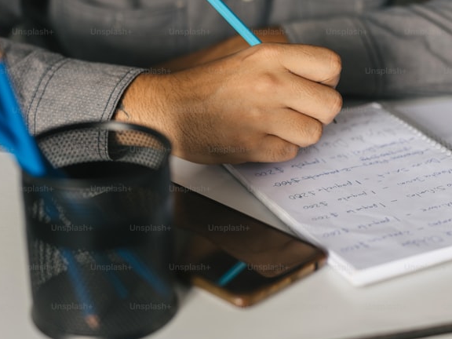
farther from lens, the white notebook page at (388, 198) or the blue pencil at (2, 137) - The white notebook page
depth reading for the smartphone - 63.1 cm
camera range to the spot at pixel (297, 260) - 62.4 cm
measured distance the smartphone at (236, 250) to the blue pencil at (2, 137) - 14.8 cm
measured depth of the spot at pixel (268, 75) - 72.0 cm
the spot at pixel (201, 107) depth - 73.8 cm
